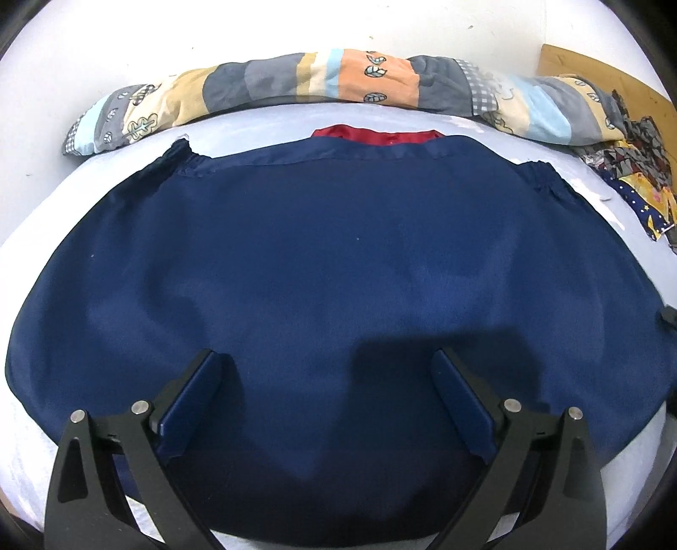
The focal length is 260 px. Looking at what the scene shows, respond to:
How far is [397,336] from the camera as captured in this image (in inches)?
4.32

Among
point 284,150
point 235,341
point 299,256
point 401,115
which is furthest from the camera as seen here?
point 401,115

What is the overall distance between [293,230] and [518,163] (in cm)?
36.0

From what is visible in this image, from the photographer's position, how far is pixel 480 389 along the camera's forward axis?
0.07 metres

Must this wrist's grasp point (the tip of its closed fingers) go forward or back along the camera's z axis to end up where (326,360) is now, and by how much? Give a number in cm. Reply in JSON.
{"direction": "back", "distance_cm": 2.6}

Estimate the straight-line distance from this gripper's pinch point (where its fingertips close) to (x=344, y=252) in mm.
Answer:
50

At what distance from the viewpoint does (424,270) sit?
0.425 feet

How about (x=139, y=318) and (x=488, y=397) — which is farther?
(x=139, y=318)

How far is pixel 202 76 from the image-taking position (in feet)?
1.39

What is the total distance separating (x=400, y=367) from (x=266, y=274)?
0.08 metres

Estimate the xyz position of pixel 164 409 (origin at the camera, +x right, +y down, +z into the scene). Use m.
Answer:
(-0.052, 0.043, 0.064)

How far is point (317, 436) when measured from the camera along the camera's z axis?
87mm

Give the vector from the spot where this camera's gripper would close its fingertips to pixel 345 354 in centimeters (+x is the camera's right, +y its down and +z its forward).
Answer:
(0.9, -0.2, -2.5)

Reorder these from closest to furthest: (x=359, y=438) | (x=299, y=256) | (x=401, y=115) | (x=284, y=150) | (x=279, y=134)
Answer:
(x=359, y=438) → (x=299, y=256) → (x=284, y=150) → (x=279, y=134) → (x=401, y=115)

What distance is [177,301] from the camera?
129 mm

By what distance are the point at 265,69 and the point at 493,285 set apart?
0.57 meters

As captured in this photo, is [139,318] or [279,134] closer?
[139,318]

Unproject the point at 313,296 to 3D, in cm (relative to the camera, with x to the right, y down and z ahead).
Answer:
(-0.6, 1.0, 12.5)

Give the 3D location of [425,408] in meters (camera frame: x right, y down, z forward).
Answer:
(0.041, 0.054, 0.090)

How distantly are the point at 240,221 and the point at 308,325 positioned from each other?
0.09 meters

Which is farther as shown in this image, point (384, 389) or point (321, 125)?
point (321, 125)

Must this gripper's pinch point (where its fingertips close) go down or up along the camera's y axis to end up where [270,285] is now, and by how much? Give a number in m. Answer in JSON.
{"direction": "up", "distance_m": 0.030}

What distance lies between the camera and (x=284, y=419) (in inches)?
3.60

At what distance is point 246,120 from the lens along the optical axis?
16.58 inches

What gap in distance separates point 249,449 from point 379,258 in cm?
11.2

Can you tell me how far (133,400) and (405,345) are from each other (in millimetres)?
134

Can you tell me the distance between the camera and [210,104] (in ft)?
1.49
